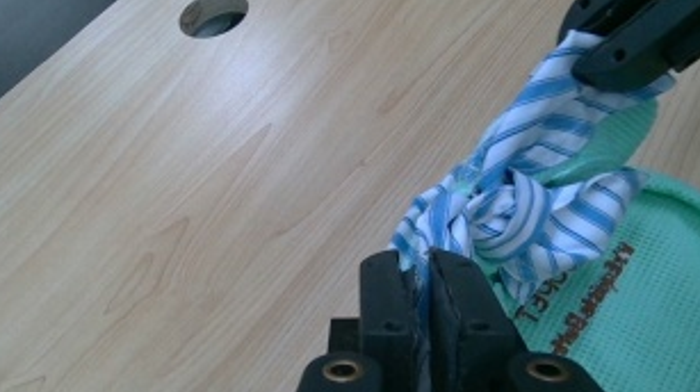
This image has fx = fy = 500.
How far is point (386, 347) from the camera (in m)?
0.08
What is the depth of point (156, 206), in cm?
26.5
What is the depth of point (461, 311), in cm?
8.0
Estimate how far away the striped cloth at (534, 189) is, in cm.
14.0
